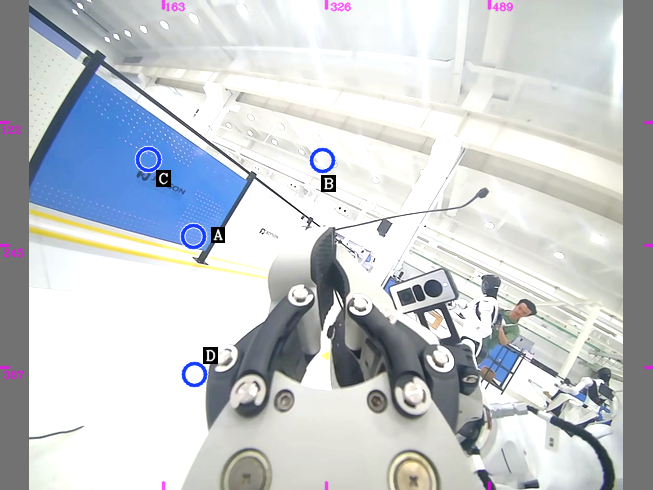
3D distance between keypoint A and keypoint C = 2.5 feet
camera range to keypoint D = 1.2 feet
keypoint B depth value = 23.4 feet
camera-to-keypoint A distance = 6.9 feet
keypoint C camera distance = 5.1 feet
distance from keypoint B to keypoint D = 24.2 feet
